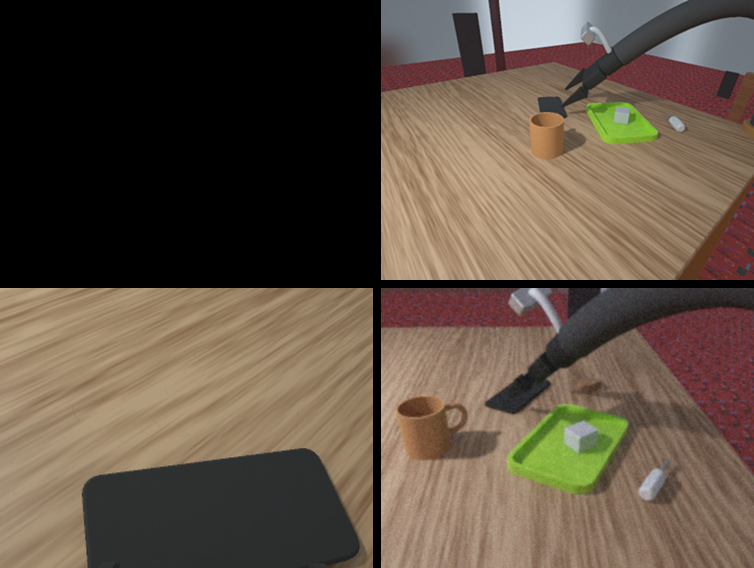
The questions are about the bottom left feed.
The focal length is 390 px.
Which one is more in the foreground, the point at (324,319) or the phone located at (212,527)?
The phone located at (212,527).

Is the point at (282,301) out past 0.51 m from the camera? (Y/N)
N.

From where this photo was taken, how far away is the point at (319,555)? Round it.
0.23 m.

